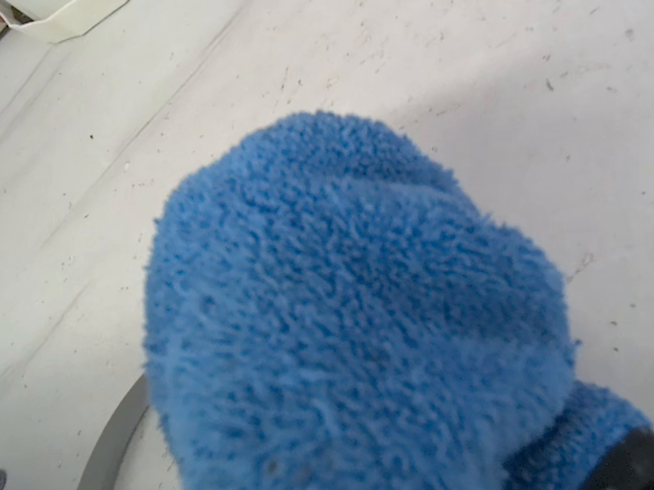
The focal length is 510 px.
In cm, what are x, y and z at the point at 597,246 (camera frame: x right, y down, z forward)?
(8.6, 0.0, 15.5)

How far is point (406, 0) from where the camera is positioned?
231mm

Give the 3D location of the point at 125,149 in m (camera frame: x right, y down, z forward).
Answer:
(-0.107, -0.047, 0.289)

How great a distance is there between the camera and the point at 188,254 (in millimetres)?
81

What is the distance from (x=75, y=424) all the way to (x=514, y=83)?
0.761 ft

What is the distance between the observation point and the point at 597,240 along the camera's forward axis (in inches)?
6.11

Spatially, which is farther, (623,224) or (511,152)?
(511,152)

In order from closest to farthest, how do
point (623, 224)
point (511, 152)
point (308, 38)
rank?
point (623, 224)
point (511, 152)
point (308, 38)

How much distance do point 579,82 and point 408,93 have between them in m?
0.065

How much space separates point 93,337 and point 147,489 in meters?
0.079

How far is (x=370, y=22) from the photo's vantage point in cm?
23.6

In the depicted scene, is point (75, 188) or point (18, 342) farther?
point (75, 188)

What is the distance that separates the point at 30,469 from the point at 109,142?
0.162 meters

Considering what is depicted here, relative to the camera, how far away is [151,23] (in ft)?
1.050

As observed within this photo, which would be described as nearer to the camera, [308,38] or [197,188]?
[197,188]

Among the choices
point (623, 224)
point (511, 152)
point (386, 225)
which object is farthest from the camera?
point (511, 152)

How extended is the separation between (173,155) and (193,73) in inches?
1.80

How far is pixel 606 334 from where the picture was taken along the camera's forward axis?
14.4 cm

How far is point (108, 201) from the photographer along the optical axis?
0.922ft

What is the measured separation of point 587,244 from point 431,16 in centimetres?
11.6

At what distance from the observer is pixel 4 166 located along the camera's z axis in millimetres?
345

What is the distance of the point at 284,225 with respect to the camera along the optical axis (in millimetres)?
76

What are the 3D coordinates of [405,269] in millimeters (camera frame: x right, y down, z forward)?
(11, 3, 72)
